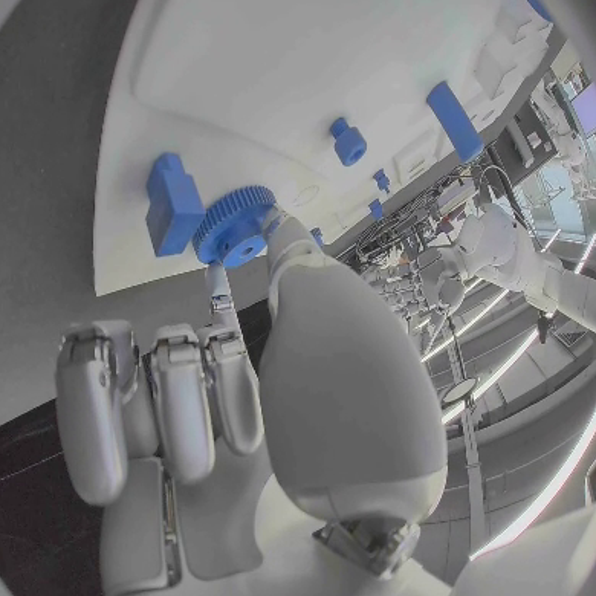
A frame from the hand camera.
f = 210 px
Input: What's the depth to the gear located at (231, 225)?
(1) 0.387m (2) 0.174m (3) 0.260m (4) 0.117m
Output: 4
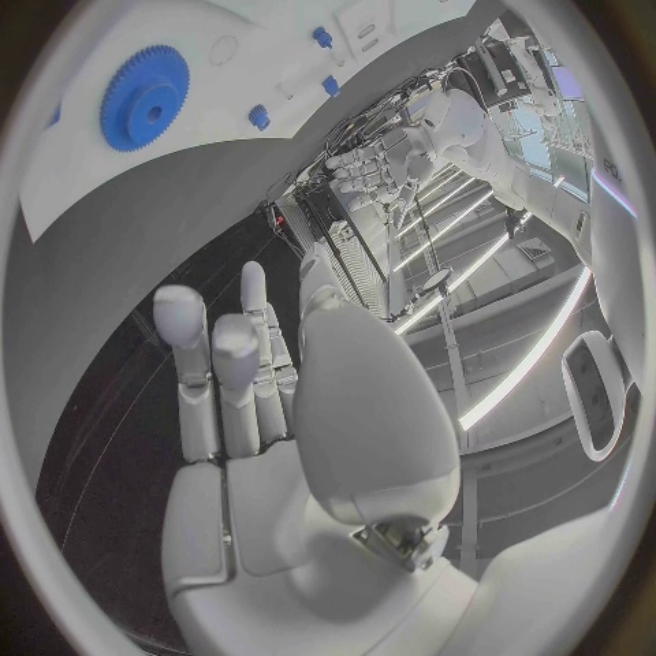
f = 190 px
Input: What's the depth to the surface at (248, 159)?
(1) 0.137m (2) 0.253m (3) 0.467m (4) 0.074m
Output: 2
